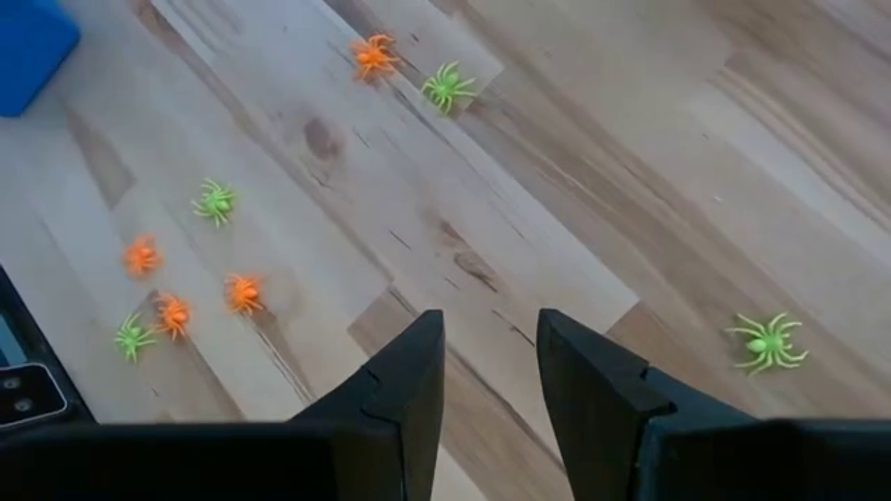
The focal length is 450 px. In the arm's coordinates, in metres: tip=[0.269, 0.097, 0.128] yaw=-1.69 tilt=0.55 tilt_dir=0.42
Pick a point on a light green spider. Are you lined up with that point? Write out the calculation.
Light green spider: at (215, 208)
Going straight down, the gripper lands at: (552, 311)
Error right in the picture ≈ -0.220 m
Error up in the picture ≈ 0.065 m
Picture right, in the arm's axes = (cos(yaw), sin(yaw)) = (cos(-1.69), sin(-1.69)) = (-0.119, -0.993)
Picture up, in the arm's axes = (-sin(yaw), cos(yaw)) = (0.993, -0.119)
Move = error right × picture right + error up × picture up = -0.220 × (-0.119, -0.993) + 0.065 × (0.993, -0.119) = (0.091, 0.211) m
Target = tip + move = (0.269, 0.097) + (0.091, 0.211) = (0.360, 0.308) m
Length of the move = √(0.091² + 0.211²) = 0.230 m
Lined up (within 0.02 m)? 0.230 ≥ 0.02, so no
